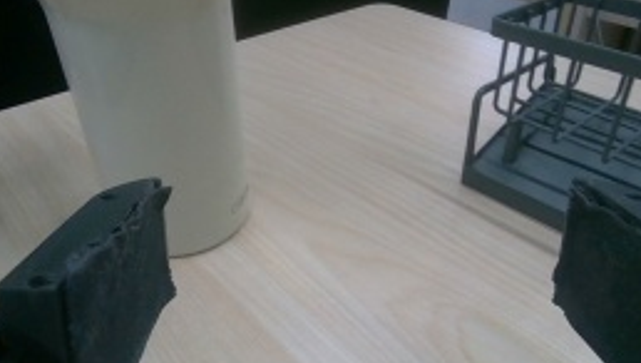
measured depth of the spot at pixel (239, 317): 255 millimeters
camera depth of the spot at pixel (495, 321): 253 millimeters
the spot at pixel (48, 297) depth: 63 millimeters
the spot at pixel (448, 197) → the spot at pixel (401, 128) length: 89 millimeters
